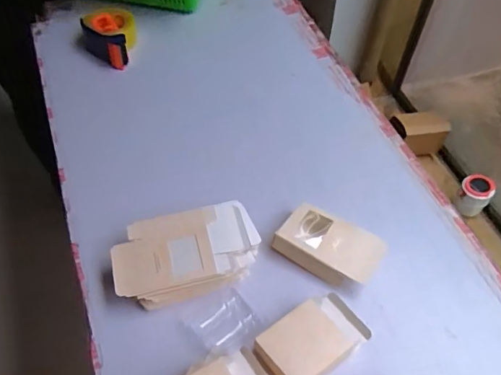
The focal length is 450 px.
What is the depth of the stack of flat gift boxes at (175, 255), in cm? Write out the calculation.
Edge pixels: (111, 273), (260, 239)
Real span ≈ 24.3 cm
Span in pixels = √((260 - 111)² + (273 - 239)²) = 153 px
Depth = focal length × real span / span in pixels = 450 × 24.3 / 153 = 71.5 cm
